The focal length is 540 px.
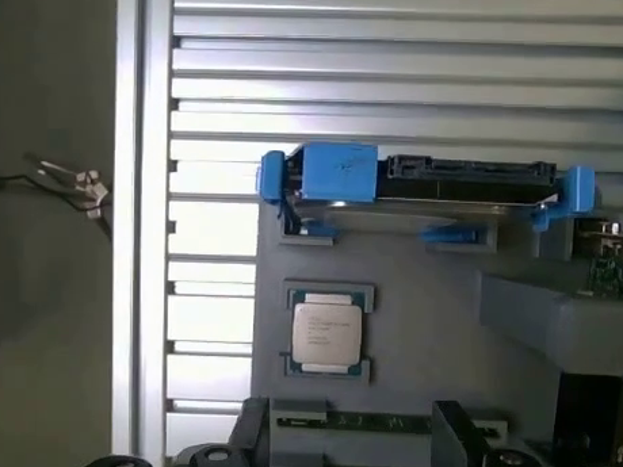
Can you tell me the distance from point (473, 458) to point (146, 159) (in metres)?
0.302

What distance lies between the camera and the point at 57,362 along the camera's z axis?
46.66 inches

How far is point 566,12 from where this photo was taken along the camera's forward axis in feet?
1.137

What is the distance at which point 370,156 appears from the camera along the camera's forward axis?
18.9 cm

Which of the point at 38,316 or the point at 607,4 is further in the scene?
the point at 38,316

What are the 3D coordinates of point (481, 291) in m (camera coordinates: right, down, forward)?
(0.108, 0.037, 0.338)

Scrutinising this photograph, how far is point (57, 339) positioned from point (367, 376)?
3.485ft

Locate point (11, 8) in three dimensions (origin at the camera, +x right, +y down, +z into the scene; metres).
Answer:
(-0.659, -0.494, 1.184)

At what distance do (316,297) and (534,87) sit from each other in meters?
0.194

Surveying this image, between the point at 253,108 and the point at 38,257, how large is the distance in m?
1.023

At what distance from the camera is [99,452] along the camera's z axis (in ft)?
3.880

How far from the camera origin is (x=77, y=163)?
3.839ft

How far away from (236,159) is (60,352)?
103.3 cm

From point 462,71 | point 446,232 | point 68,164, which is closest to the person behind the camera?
point 446,232

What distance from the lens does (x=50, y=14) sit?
3.875 ft

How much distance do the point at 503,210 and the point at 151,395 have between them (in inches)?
10.28

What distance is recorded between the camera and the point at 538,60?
34.7cm

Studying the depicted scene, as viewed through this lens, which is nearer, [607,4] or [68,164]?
[607,4]

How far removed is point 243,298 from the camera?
35.0cm

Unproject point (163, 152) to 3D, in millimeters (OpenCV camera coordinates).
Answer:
(-97, -53, 351)

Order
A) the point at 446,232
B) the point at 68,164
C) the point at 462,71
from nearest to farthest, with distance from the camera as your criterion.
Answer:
the point at 446,232 → the point at 462,71 → the point at 68,164

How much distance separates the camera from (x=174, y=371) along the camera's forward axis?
1.151 feet

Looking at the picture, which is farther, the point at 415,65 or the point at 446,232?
the point at 415,65
